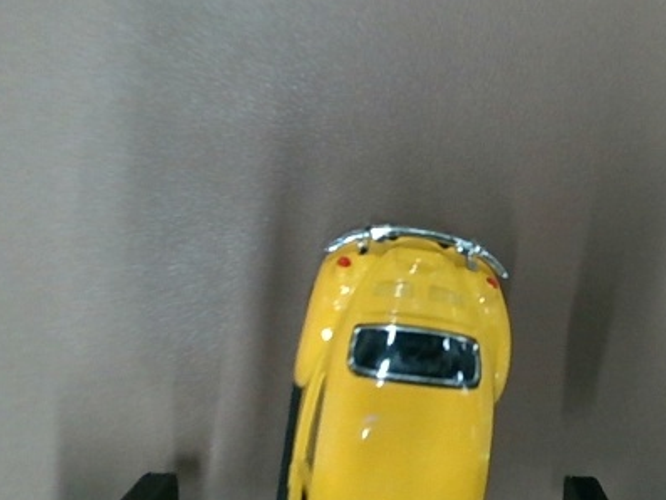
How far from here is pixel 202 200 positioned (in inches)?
6.08

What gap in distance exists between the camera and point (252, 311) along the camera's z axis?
0.157 metres

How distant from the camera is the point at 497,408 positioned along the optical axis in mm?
160

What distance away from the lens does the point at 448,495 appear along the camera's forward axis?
0.389ft

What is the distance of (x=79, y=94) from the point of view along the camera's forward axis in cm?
15.2

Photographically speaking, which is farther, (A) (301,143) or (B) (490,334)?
(A) (301,143)

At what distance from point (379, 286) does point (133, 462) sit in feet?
0.258

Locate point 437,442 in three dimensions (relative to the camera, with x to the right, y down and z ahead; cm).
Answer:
(1.9, 3.5, 11.9)

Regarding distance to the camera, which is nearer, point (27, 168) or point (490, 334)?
point (490, 334)

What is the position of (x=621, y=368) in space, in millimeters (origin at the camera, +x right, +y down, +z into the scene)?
(74, 30, 159)

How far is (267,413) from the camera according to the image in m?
0.159

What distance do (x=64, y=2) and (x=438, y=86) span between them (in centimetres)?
8.5

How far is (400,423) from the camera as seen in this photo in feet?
0.391

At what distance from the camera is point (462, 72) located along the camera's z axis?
0.151 m

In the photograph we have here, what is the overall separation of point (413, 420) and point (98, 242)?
0.275ft

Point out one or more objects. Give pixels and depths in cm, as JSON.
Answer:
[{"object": "yellow beetle car", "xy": [395, 457], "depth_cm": 11.9}]

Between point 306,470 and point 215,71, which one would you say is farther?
point 215,71
